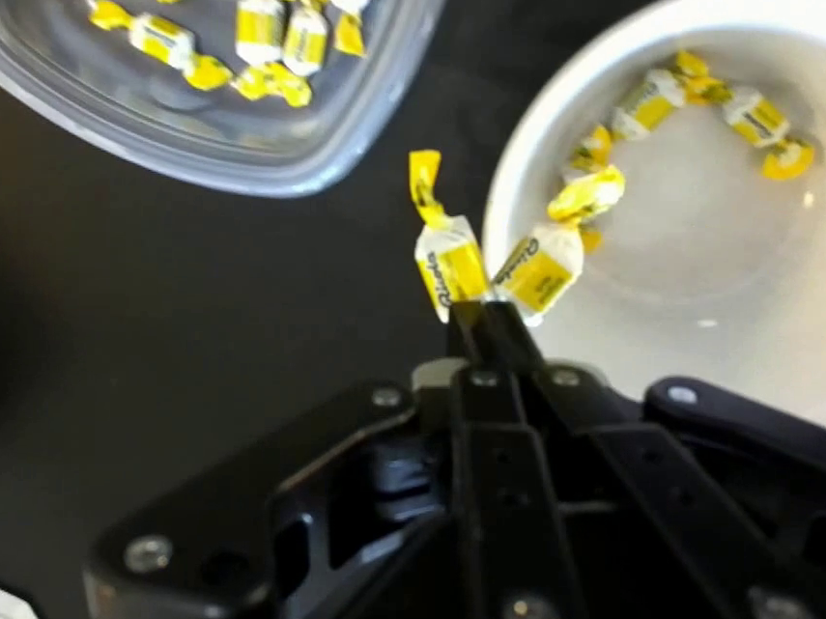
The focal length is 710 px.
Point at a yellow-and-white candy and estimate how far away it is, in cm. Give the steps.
Location: (261, 9)
Edge pixels: (236, 26), (284, 26)
Size in the image = 284 - 236 = 48 px
Physical size ≈ 1.9 cm
Depth = focal length × physical size / size in the image = 710 × 1.9 / 48 = 28.1 cm
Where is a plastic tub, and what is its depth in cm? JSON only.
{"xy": [243, 147], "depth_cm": 27.6}
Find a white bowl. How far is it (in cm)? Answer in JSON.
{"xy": [780, 289], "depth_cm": 28.7}
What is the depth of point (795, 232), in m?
0.289
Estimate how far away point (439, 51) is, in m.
0.293
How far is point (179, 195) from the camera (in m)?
0.335
